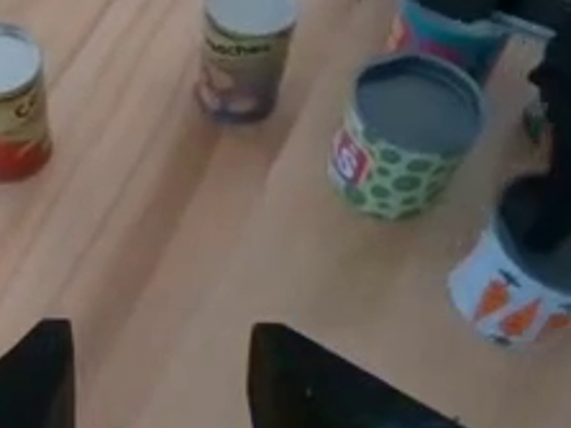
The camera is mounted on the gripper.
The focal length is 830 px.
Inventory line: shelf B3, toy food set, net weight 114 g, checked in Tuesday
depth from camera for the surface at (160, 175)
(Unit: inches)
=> 24.7
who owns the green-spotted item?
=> Can't tell from the photo
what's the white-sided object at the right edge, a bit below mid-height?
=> A can with carrots on it
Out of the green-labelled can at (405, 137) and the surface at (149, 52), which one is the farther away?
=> surface at (149, 52)
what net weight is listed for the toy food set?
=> The listed net weight is 114 g.
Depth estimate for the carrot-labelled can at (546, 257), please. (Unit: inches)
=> 15.3
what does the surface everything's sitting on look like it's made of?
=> Wood
